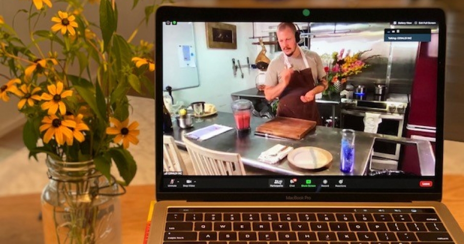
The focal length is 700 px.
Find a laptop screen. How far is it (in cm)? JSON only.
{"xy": [300, 100], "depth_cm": 75.4}
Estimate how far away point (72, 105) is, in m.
0.620
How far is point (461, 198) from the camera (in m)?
0.793
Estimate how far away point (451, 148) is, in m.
0.943
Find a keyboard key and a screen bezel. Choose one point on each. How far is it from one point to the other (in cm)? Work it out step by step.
Keyboard key: at (433, 236), depth ≈ 69.2 cm
Screen bezel: at (299, 17), depth ≈ 74.0 cm
Gap across the image ≈ 25.7 cm
Depth gap = 74.0 − 69.2 = 4.8 cm
Straight-line distance = √(gap across the image² + depth gap²) = √(25.7² + 4.8²) = 26.1 cm
